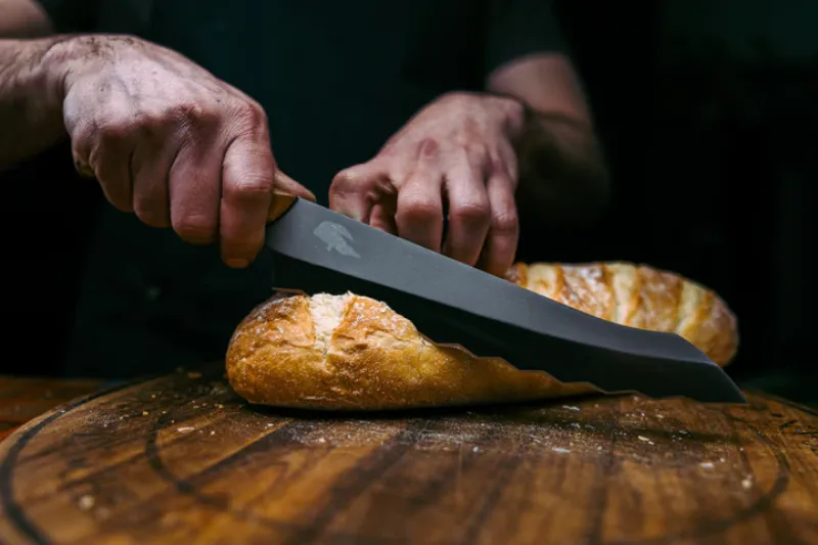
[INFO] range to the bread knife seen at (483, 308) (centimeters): 40.4
